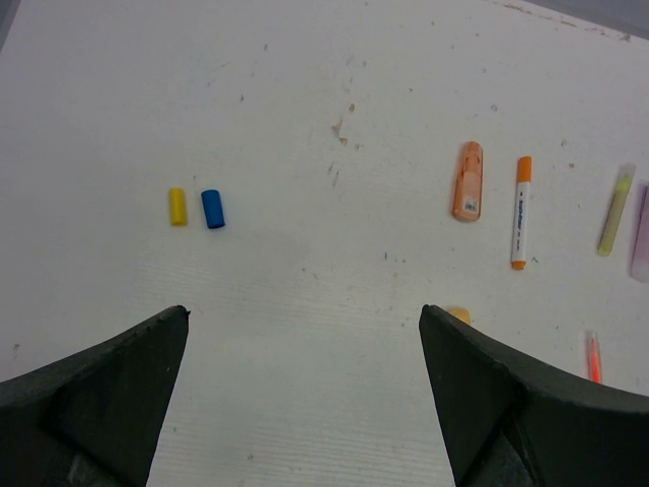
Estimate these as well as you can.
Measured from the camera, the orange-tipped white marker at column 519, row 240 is 39 cm away.
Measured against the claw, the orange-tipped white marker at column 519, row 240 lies right.
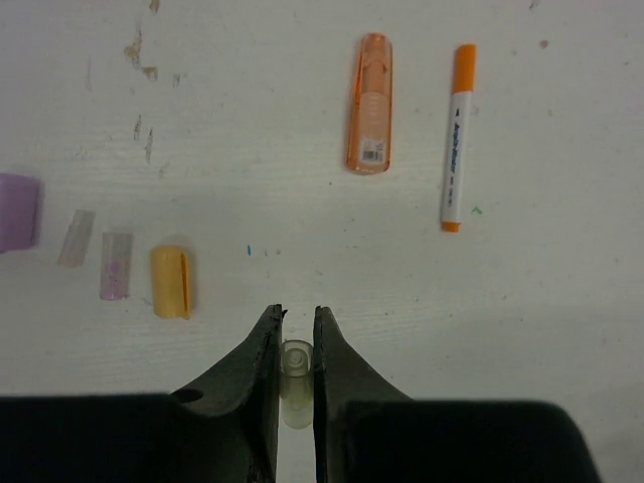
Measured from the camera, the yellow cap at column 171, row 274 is 22 cm away.
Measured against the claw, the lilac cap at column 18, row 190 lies left.
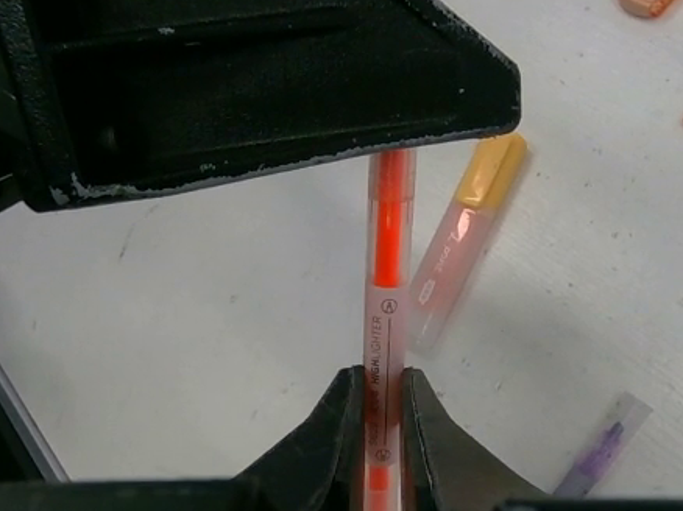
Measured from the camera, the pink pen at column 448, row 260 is 30 cm away.
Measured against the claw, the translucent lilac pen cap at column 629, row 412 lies right.
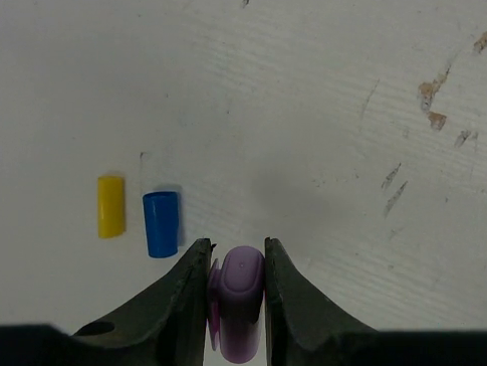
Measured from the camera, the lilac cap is 12 cm away.
